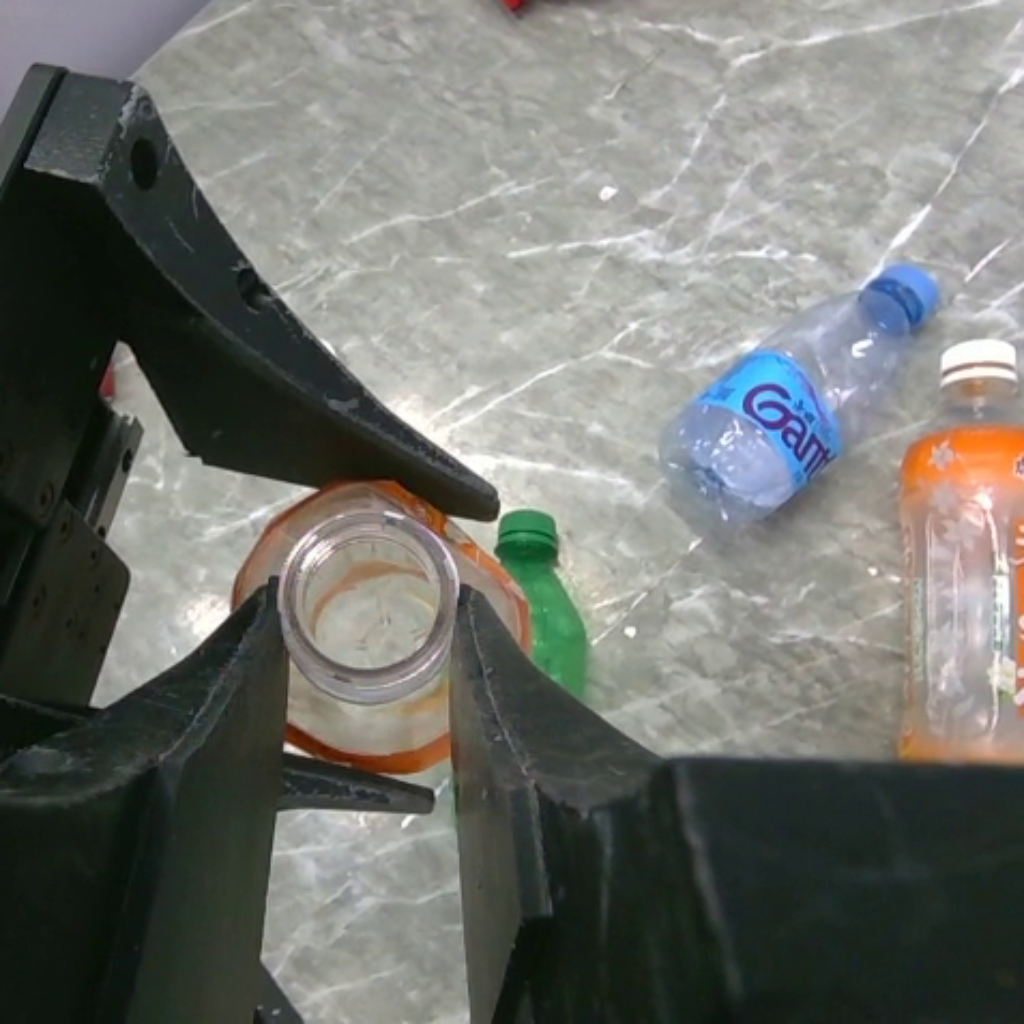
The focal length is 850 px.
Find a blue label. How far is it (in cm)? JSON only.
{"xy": [765, 389], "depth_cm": 37.9}
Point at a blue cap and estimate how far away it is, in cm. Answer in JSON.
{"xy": [909, 284], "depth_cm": 41.3}
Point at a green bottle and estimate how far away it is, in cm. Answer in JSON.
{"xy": [527, 535], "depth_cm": 42.6}
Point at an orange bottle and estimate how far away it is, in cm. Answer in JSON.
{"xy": [986, 477], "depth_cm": 35.8}
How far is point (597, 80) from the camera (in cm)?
51.8
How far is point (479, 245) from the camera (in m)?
0.507
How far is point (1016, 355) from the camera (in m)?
0.426
